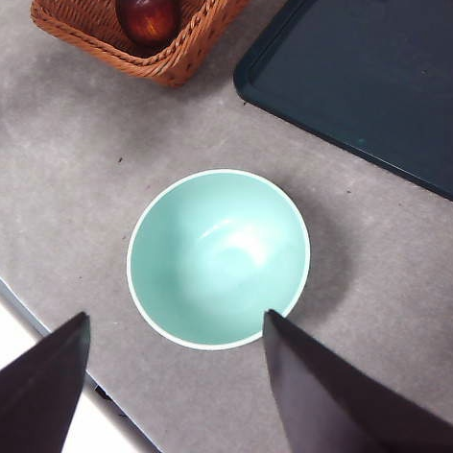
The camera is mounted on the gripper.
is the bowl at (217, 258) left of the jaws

nope

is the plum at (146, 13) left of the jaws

yep

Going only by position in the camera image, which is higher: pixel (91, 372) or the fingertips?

the fingertips

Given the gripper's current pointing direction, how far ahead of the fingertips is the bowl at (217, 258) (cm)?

19.8 centimeters

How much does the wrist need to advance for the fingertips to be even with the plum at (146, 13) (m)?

0.313 meters

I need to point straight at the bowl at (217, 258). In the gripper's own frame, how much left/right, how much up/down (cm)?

right: 3.3 centimeters, down: 7.6 centimeters

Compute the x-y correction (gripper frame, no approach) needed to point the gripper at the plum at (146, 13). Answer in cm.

left: 2.5 centimeters, up: 10.4 centimeters

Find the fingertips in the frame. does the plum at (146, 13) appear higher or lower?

higher

